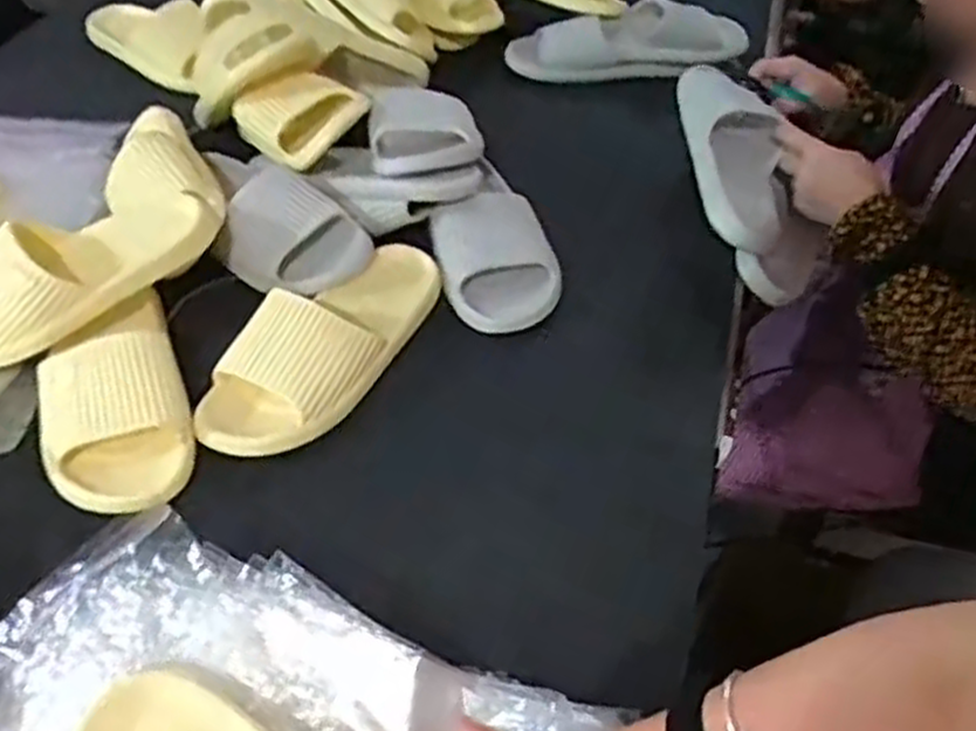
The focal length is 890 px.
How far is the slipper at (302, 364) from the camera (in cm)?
78.5
